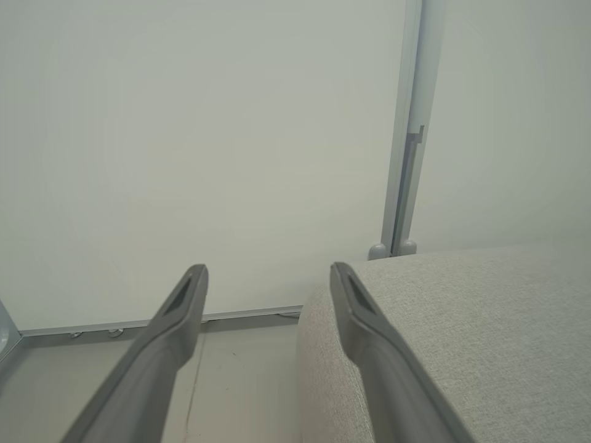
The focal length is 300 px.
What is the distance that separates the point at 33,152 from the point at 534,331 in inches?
32.14

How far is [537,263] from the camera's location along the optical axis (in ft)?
1.346

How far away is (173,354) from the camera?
7.4cm

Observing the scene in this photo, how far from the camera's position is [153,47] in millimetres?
525

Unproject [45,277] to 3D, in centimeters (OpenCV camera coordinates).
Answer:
(-59.1, 13.1, 64.3)

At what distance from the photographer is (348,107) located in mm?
627

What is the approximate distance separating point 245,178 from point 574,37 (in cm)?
70.4

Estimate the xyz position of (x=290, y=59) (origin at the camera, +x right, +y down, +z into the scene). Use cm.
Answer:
(-1.1, -29.5, 57.5)

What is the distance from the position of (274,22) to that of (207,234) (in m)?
0.431

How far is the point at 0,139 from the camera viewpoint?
20.71 inches

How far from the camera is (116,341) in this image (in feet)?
2.511

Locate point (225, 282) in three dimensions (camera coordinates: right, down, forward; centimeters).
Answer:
(-17.6, 15.2, 73.0)

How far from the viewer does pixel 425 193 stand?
729 millimetres

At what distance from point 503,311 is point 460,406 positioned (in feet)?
0.439

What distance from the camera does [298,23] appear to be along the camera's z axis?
1.822 ft

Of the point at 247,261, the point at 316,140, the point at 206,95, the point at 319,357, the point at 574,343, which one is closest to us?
the point at 574,343

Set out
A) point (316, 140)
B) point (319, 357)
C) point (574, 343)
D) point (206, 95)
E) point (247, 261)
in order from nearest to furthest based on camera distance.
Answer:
point (574, 343) < point (319, 357) < point (206, 95) < point (316, 140) < point (247, 261)

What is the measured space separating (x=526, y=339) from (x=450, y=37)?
1.848 ft

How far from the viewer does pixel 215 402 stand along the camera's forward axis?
60.6cm

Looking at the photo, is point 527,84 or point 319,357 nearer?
point 319,357

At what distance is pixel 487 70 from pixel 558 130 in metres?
0.234

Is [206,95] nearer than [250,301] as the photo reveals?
Yes

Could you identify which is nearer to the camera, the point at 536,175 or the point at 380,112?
the point at 380,112
